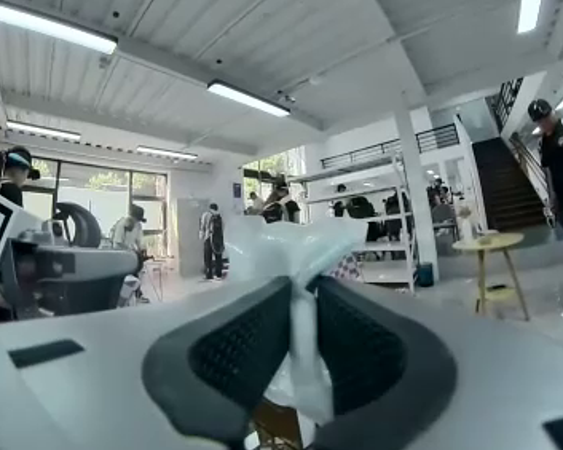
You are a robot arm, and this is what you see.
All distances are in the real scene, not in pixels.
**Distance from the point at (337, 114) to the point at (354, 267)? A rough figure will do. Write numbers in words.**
Nine feet.

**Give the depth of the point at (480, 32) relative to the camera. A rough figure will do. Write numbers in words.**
Five feet.

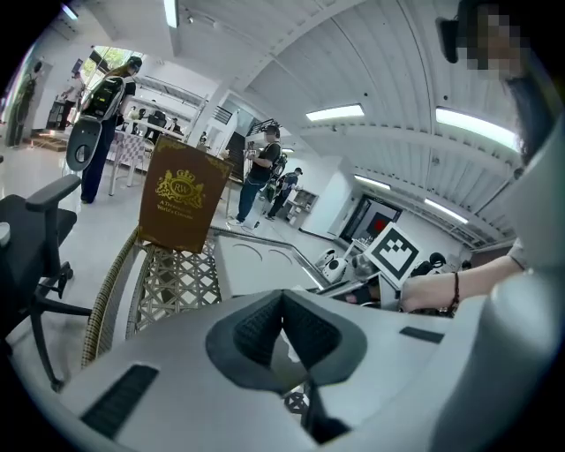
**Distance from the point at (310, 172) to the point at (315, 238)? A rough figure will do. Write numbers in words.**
Eight feet.

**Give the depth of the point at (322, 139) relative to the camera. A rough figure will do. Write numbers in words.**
Eleven feet.

